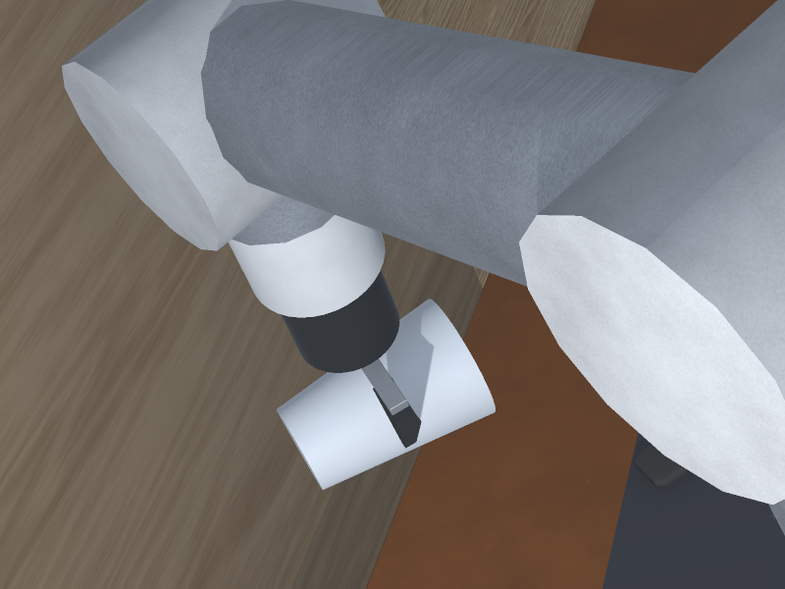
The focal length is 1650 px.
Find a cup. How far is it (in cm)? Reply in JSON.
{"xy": [356, 417], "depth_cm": 94.6}
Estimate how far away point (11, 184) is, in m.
1.153
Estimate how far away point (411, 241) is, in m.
0.628
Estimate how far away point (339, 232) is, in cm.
82.0
